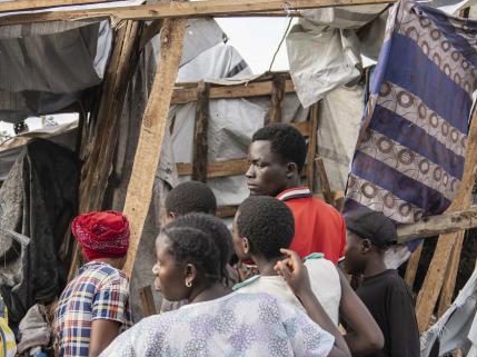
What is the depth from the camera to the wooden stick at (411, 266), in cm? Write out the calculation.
Edge pixels: (418, 240), (408, 285)
Real size across the view: about 36.2 cm
Size in pixels = sqrt((418 - 408)^2 + (285 - 240)^2) = 46 px
Focal length: about 750 px
Distance from the camera = focal length * real size / size in pixels = 750 * 36.2 / 46 = 590.2 cm
